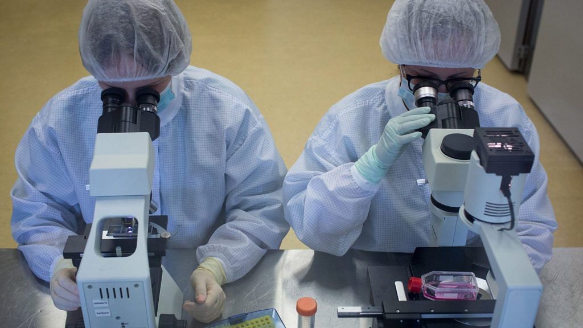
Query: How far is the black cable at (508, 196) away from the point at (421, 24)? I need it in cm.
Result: Around 50.8cm
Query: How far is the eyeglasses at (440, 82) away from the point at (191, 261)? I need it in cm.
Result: Around 58.6cm
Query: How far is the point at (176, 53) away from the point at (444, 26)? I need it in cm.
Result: Around 50.5cm
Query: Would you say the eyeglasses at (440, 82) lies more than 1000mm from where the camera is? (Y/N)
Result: Y
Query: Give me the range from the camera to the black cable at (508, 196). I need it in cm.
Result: Around 130.2cm
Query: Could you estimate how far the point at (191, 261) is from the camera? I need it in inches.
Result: Around 69.5in
